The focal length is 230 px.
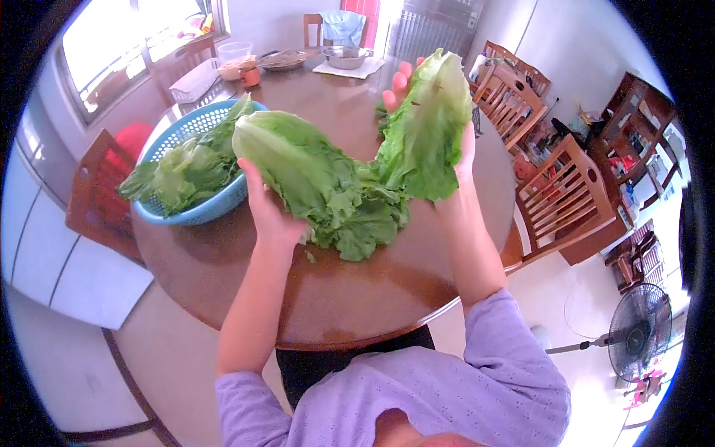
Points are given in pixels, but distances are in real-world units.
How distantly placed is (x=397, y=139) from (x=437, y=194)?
2.95 inches

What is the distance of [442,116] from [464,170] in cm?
6.8

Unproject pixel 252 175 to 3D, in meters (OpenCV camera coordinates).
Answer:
(-0.115, -0.074, 0.248)

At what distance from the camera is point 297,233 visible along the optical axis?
0.305 metres

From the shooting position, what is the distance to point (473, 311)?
0.957ft

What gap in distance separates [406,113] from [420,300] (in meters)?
0.305

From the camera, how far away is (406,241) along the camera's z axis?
1.282 feet

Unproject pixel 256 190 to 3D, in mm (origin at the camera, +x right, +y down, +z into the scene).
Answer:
(-112, -57, 256)

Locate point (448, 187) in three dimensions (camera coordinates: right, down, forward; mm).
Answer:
(108, -54, 228)

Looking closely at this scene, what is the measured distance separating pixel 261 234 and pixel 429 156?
0.221 metres

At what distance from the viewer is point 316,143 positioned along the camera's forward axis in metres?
0.256

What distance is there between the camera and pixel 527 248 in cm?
79.6

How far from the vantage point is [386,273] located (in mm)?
387

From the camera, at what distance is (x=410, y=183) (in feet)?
0.796

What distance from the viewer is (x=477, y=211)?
258mm

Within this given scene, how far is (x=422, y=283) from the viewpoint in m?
0.386
